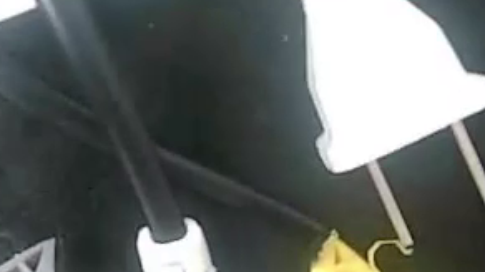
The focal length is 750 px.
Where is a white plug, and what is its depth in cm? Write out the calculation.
Location: (391, 83)
Edge pixels: (316, 106), (429, 17)
Size in pixels = √((429 - 316)² + (106 - 17)²) = 144 px
Physical size ≈ 1.7 cm
Distance from the camera = focal length · physical size / size in pixels = 750 · 1.7 / 144 = 8.9 cm
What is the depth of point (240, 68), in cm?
11.2
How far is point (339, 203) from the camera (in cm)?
11.6
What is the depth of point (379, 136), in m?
0.091
